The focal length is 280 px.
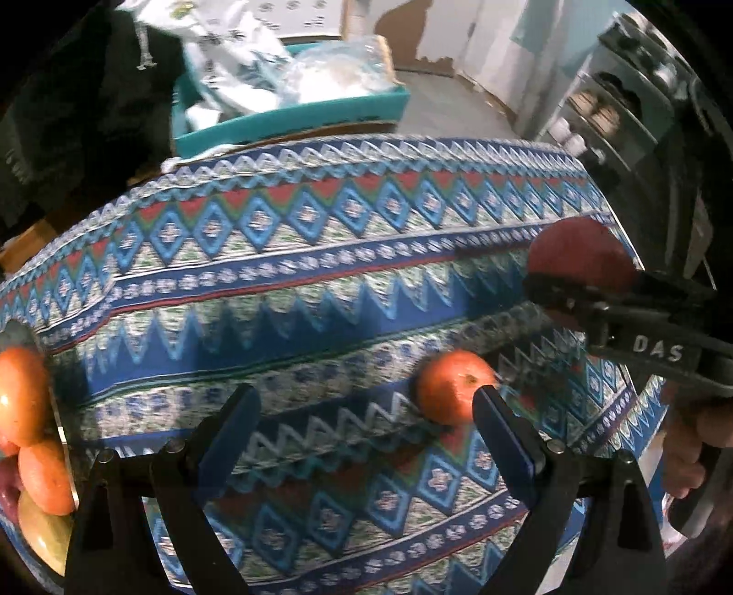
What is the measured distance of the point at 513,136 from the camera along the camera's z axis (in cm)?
104.0

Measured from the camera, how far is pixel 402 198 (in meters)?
0.224

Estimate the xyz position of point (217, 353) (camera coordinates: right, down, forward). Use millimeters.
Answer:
(-88, 26, 151)

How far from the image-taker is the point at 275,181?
0.650 ft

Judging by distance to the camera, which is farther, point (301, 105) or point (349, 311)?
point (301, 105)

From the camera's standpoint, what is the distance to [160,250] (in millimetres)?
156

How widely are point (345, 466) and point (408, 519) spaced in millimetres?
55

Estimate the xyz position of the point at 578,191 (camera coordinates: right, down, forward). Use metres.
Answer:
(0.287, -0.159, 0.271)

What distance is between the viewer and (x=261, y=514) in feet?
0.389

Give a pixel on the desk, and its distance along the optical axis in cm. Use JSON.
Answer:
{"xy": [320, 274], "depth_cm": 19.1}

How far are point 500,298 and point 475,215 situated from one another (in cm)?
8.4

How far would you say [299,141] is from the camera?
0.685 ft

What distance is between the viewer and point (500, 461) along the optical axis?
0.261 ft

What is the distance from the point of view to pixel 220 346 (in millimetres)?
153

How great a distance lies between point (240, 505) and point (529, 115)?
5.138ft

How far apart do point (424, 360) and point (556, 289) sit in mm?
99

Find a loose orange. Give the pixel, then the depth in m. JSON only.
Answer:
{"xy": [451, 386], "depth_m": 0.141}

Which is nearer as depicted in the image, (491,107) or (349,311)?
(349,311)

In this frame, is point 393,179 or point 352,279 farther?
point 393,179
